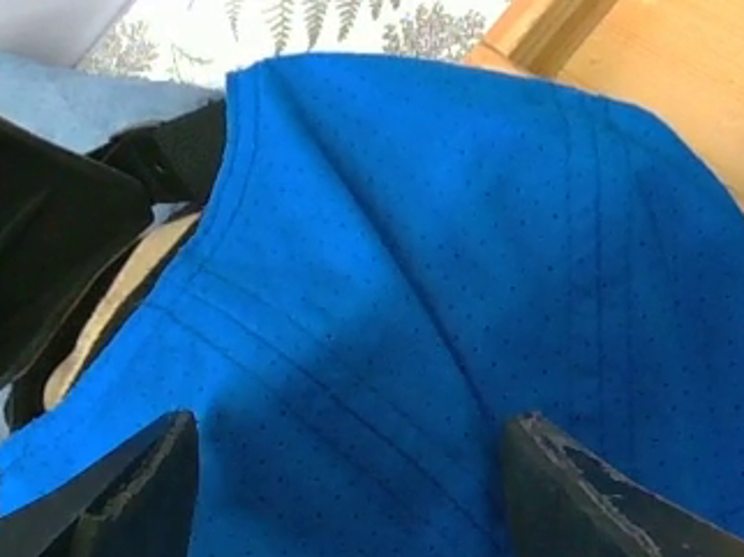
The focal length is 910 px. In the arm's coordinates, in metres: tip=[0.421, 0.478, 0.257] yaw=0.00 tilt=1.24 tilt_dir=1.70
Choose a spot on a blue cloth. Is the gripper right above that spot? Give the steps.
Blue cloth: at (440, 250)
Going straight down, the gripper lands at: (350, 434)
Gap right in the picture: about 0.015 m
Gap up in the picture: about 0.032 m
Picture right, in the arm's axes = (cos(yaw), sin(yaw)) = (cos(0.00), sin(0.00)) = (1.000, 0.000)
Picture up, in the arm's axes = (-sin(yaw), cos(yaw)) = (0.000, 1.000)
Move = gap right * picture right + gap up * picture up = 0.015 * (1.000, 0.000) + 0.032 * (0.000, 1.000) = (0.015, 0.032) m
Goal = tip + move = (0.421, 0.478) + (0.015, 0.032) = (0.436, 0.510) m
Distance to move = sqrt(0.015^2 + 0.032^2) = 0.035 m
Lined up (within 0.02 m)? 0.035 >= 0.02, so no
